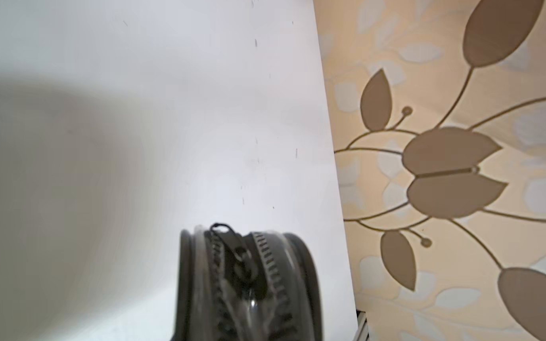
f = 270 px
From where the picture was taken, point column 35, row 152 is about 0.115 m away.
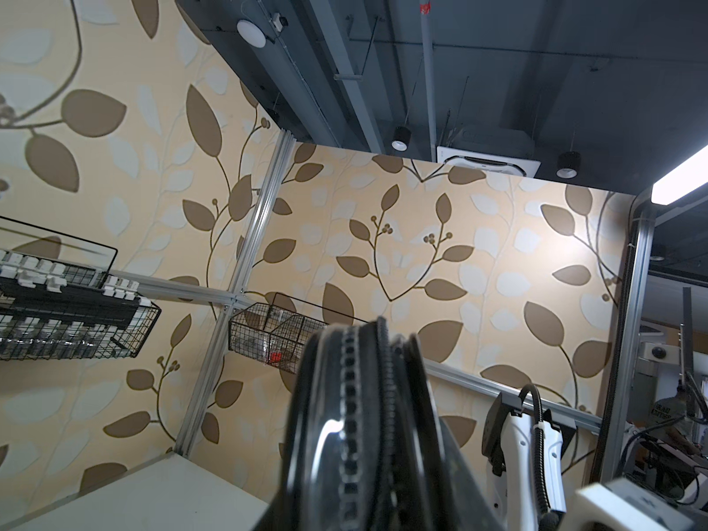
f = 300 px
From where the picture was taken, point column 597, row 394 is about 0.623 m away.
